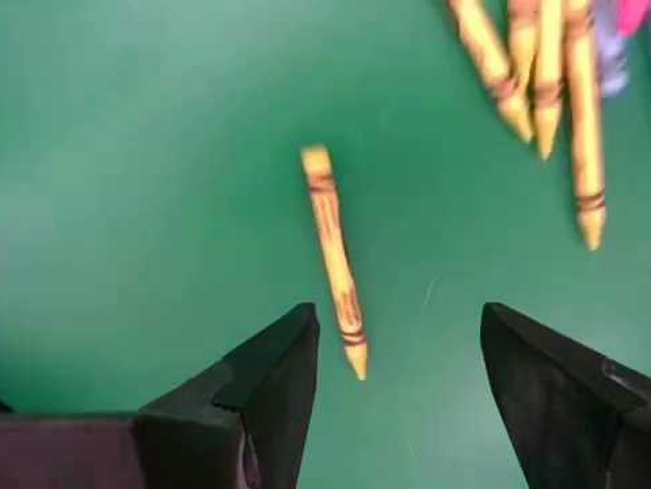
Give the depth of the point at (522, 344) relative to the camera. Measure in millimeters. Roughly is fine. Answer in a sentence.
Along the camera's viewing axis, the point at (522, 344) is 80 mm out.
Give the depth of the yellow crayon at (334, 258) relative to the camera. Measure in millimeters. Roughly is fine. Answer in a sentence.
The distance between the camera and the yellow crayon at (334, 258) comes out to 154 mm.
ok so the point at (509, 351) and the point at (568, 71), which one is further away from the camera in this shot
Answer in a sentence.
Depth comparison of the point at (509, 351) and the point at (568, 71): the farther is the point at (568, 71).
Between the point at (205, 118) and the point at (270, 355), which is at greater depth? Answer in a sentence.
Between the point at (205, 118) and the point at (270, 355), the more distant from the lens is the point at (205, 118).
